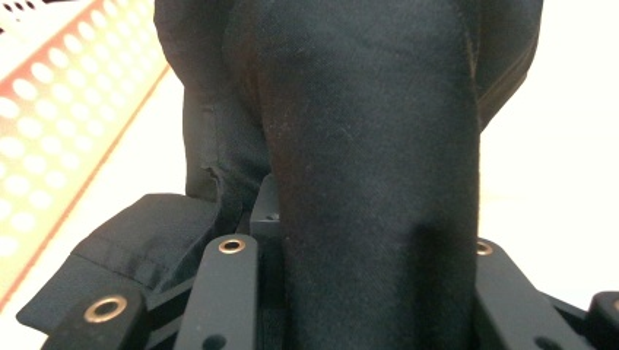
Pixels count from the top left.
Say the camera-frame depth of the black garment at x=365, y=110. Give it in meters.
About 0.058 metres.

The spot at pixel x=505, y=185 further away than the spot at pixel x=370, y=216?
Yes.

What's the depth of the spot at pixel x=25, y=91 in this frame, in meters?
About 0.180 metres.

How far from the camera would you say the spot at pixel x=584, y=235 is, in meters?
About 0.141 metres.

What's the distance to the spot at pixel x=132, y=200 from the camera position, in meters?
About 0.206 metres.

